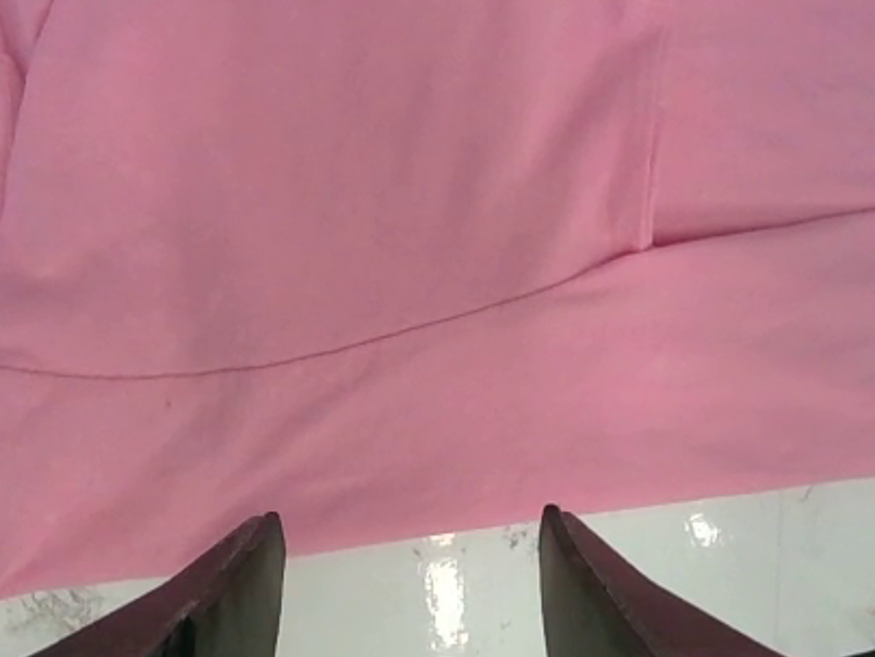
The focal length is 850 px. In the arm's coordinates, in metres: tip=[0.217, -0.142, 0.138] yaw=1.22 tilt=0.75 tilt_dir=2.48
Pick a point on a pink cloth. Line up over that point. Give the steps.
Pink cloth: at (393, 220)
Where the gripper would land: (303, 421)
Gap right in the picture ≈ 0.030 m
Gap up in the picture ≈ 0.062 m
Picture right, in the arm's axes = (cos(yaw), sin(yaw)) = (cos(1.22), sin(1.22)) = (0.344, 0.939)
Picture up, in the arm's axes = (-sin(yaw), cos(yaw)) = (-0.939, 0.344)
Move = gap right × picture right + gap up × picture up = 0.030 × (0.344, 0.939) + 0.062 × (-0.939, 0.344) = (-0.048, 0.049) m
Target = tip + move = (0.217, -0.142) + (-0.048, 0.049) = (0.169, -0.093) m
Distance to move = √((-0.048)² + 0.049²) = 0.069 m
Lined up already (within 0.02 m)? 0.069 ≥ 0.02, so no
